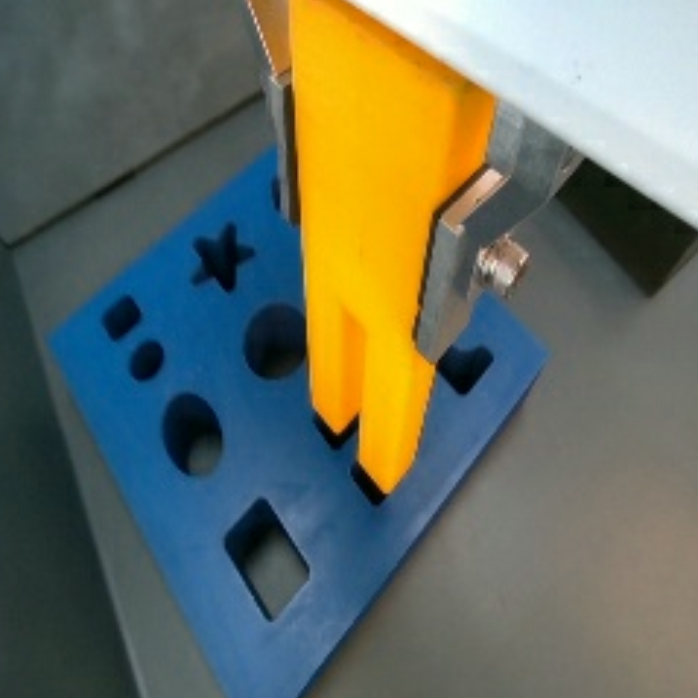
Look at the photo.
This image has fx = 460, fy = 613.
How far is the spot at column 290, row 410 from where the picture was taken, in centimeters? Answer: approx. 27.0 centimeters
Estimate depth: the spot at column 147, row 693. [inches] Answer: approx. 10.2 inches
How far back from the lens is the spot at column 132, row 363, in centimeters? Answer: approx. 28.7 centimeters
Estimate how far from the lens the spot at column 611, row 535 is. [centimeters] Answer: approx. 28.9 centimeters
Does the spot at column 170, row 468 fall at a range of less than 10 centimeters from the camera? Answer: nope
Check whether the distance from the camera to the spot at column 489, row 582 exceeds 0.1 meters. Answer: yep
